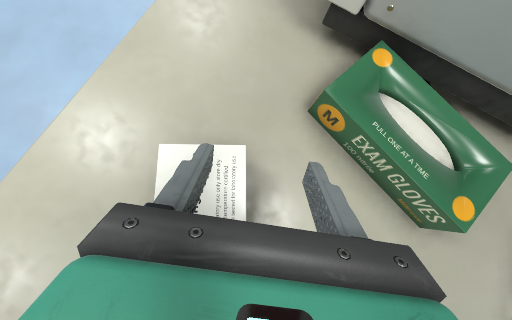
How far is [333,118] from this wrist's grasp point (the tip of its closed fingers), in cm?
17.1

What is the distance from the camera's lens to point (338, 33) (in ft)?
1.191

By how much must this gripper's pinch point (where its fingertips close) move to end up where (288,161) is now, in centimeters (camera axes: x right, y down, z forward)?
(4.4, -0.1, 14.1)

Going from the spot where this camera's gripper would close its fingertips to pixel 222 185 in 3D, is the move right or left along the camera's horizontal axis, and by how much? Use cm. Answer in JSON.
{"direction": "left", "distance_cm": 3.7}

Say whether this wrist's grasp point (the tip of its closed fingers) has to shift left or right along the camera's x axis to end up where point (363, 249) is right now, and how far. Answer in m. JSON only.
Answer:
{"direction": "right", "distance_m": 0.035}

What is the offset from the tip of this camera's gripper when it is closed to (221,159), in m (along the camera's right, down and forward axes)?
(-0.039, -0.004, 0.056)

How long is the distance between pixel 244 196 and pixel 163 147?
0.097 metres

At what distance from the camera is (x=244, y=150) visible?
22.5 centimetres

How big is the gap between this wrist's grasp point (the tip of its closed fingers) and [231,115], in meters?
0.167

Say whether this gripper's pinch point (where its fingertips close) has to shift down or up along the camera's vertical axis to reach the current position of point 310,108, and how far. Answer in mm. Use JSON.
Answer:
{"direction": "up", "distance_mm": 79}

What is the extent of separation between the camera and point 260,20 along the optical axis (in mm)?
352

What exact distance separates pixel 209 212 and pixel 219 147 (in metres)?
0.067

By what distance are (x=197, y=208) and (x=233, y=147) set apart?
2.82 inches

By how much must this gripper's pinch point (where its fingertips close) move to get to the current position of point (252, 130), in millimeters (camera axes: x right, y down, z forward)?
(-8, -46, 145)

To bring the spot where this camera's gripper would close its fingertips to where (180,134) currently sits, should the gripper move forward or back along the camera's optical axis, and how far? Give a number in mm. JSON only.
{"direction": "forward", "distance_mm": 133}

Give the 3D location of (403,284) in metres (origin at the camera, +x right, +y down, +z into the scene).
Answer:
(0.046, 0.039, 0.066)

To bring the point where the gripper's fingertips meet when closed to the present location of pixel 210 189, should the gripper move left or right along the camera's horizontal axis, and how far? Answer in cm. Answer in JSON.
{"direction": "left", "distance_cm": 4.9}

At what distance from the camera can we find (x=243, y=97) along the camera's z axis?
1.049 feet

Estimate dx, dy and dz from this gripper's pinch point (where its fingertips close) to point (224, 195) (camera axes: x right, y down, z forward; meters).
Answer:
(-0.035, 0.033, 0.048)

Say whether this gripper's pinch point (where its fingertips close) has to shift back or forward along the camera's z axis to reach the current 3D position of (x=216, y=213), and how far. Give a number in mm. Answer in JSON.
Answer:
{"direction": "forward", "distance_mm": 44}
